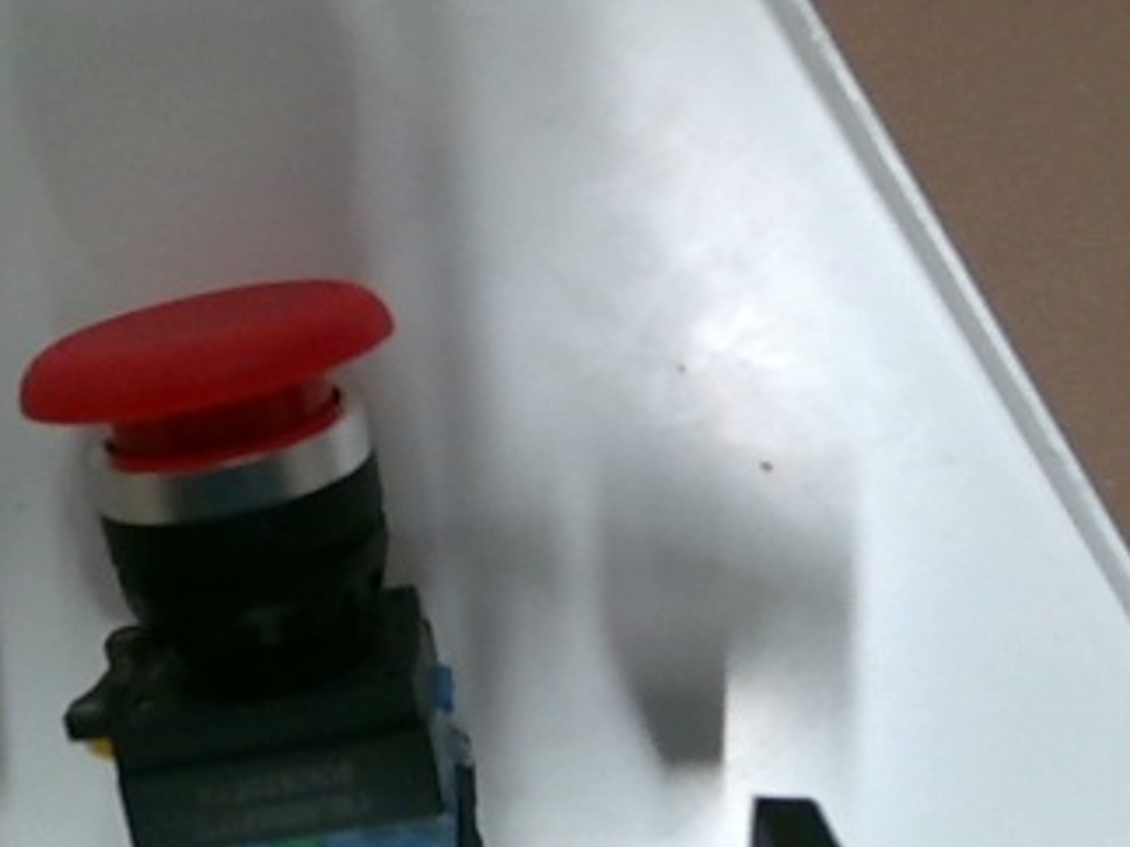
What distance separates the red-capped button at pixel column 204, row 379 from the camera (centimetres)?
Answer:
Its depth is about 13.3 centimetres.
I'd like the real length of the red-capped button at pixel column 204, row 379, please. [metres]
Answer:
close to 0.036 metres
